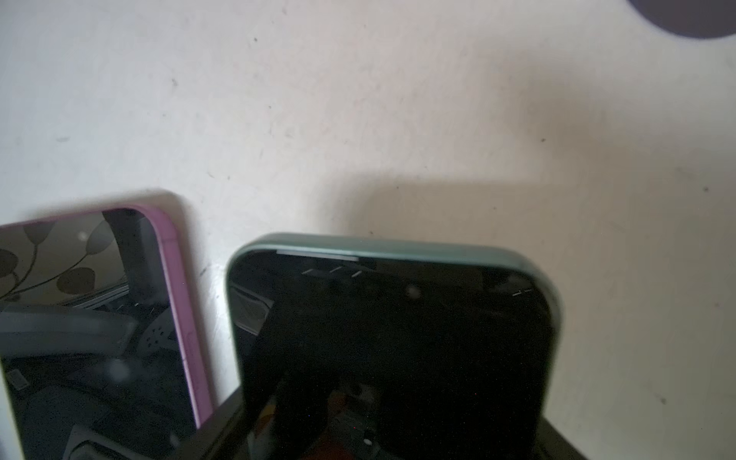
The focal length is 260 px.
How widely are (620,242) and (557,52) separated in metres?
0.070

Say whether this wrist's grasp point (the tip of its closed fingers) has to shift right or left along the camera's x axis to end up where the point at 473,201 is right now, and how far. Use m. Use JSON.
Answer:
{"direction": "right", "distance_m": 0.037}

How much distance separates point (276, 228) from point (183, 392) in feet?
0.219

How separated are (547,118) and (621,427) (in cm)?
11.4

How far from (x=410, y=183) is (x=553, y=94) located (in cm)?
6.1

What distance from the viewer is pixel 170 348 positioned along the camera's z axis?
95 mm

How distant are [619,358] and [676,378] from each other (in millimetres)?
22

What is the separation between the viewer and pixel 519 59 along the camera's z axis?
0.095 meters

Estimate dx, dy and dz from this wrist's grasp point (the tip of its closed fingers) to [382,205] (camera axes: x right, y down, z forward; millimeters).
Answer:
(3, -58, 2)

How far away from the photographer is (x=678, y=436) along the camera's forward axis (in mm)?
98

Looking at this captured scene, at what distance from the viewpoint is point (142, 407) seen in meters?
0.096

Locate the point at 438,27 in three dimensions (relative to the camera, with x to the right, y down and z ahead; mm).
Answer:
(24, -68, 95)

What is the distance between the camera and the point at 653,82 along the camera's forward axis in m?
0.095

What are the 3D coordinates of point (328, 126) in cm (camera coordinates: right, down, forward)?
(-1.7, -3.4, 9.6)

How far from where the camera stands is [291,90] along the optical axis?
9.6 cm

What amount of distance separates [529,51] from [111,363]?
18.8 centimetres

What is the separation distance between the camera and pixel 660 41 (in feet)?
0.310

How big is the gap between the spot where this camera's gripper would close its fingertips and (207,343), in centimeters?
6.6

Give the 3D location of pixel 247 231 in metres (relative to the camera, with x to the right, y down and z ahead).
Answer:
(-0.048, 0.002, 0.098)

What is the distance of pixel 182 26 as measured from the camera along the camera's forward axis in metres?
0.096

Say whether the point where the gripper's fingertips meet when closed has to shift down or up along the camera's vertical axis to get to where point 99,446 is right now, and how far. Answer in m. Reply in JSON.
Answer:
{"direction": "down", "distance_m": 0.026}

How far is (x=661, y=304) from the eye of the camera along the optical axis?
0.318ft
